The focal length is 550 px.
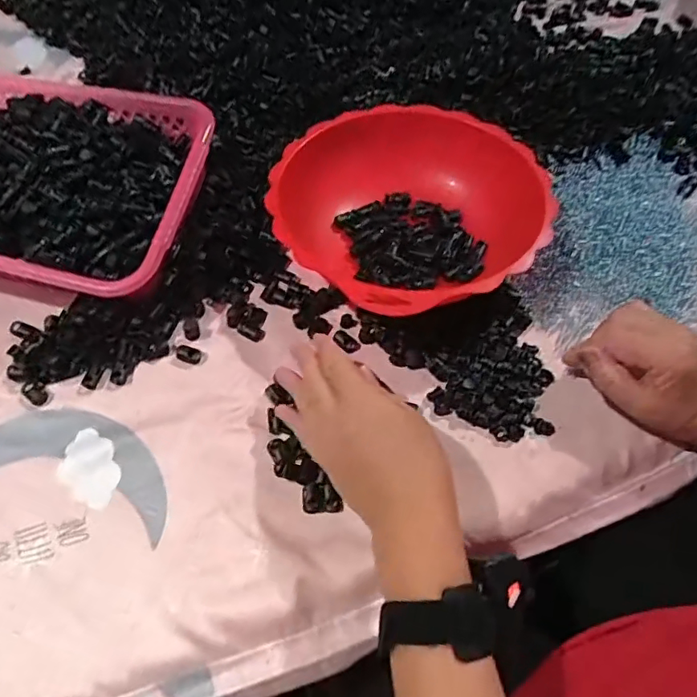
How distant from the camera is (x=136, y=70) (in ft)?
2.096

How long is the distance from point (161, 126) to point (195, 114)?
0.162 ft

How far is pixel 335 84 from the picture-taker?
671mm

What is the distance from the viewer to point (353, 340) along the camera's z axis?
48.4 cm

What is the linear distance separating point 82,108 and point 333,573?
1.562 feet

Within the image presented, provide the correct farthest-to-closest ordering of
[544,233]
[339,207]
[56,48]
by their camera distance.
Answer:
[56,48], [339,207], [544,233]

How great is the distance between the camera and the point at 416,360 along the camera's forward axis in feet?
1.533

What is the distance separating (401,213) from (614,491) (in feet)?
1.058

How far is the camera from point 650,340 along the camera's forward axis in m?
0.406

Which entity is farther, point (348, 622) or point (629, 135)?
point (629, 135)

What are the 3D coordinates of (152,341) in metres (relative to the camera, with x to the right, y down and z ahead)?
(-0.171, -0.006, 0.476)

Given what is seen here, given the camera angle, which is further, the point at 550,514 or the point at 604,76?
the point at 604,76

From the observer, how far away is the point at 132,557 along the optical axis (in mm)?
391

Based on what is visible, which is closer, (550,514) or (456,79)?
(550,514)

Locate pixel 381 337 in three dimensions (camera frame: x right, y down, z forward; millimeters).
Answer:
(29, -10, 480)

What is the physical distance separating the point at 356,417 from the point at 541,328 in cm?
22.6

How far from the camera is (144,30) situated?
646 millimetres

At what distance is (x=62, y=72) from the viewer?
26.88 inches

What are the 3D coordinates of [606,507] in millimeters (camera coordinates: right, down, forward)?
(200, 124, 423)

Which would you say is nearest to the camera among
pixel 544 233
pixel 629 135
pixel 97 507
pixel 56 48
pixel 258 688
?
pixel 258 688

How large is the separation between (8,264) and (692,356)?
52.9 centimetres

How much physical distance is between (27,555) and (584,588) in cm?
47.1

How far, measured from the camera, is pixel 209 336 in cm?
49.4
